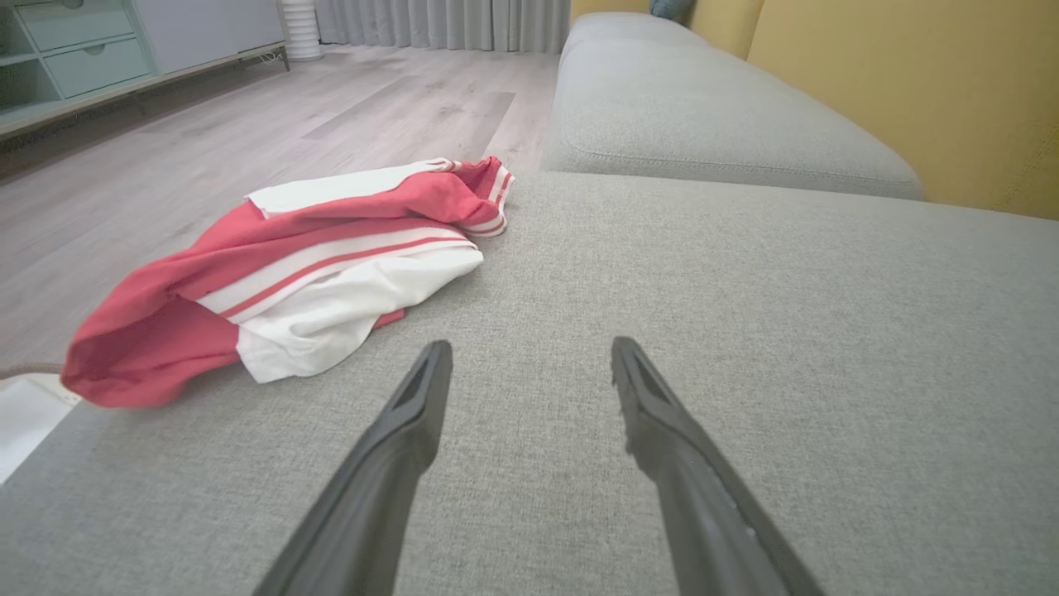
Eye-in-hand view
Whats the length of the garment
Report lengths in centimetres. 24.5 cm
